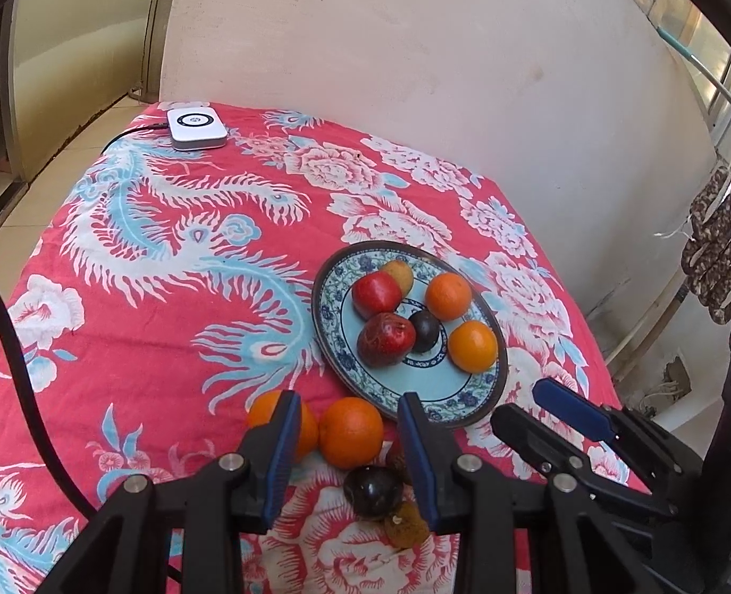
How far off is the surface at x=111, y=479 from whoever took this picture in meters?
0.097 meters

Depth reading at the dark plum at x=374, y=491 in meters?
0.126 meters

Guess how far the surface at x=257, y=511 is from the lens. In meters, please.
0.061 meters

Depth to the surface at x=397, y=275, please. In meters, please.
0.220 meters

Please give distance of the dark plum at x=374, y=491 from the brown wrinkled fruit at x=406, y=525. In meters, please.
0.025 meters

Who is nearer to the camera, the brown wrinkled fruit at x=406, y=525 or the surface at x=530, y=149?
the brown wrinkled fruit at x=406, y=525

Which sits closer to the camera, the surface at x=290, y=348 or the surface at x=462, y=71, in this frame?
the surface at x=290, y=348

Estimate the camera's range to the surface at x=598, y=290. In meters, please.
0.898 meters

